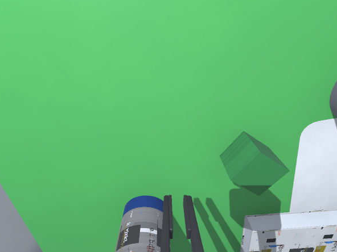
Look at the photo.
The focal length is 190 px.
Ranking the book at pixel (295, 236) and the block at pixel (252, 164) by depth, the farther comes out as the book.
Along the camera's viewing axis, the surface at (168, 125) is 16.7 centimetres out.
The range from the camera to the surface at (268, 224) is 21.5 centimetres.
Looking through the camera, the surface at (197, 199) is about 21.1 centimetres away.
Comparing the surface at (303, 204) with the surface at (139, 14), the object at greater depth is the surface at (303, 204).
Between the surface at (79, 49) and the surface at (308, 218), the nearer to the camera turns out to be the surface at (79, 49).
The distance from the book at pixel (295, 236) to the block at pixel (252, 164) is 13.6 centimetres.
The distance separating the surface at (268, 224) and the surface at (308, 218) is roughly 4.6 centimetres.
